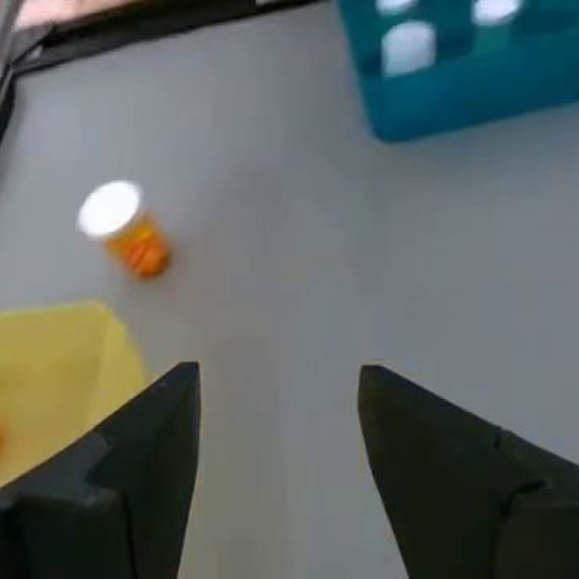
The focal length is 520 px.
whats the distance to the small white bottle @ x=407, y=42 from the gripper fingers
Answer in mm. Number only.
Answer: 327
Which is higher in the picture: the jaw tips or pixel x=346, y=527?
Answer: the jaw tips
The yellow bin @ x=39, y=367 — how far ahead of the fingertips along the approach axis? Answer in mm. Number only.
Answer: 258
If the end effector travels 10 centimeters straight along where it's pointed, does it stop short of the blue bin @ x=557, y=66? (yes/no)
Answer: yes
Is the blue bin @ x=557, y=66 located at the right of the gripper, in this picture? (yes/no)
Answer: yes
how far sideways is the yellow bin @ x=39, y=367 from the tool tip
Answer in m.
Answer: left by 0.161
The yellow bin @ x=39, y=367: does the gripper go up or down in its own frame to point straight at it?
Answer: down
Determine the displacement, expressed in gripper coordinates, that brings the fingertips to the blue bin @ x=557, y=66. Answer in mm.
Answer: right by 204 / up by 81 / forward by 279
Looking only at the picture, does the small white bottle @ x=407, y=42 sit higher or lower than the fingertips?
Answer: higher
